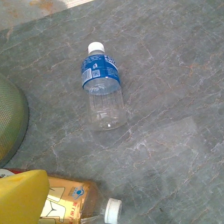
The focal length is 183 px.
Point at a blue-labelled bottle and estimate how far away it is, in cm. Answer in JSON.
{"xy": [101, 91], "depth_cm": 28.2}
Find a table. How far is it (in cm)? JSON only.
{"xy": [136, 200], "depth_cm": 28.1}
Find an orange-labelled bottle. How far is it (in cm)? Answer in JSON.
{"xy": [66, 205], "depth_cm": 22.6}
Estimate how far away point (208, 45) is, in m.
0.370
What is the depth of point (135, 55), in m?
0.375
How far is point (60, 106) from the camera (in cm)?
34.7
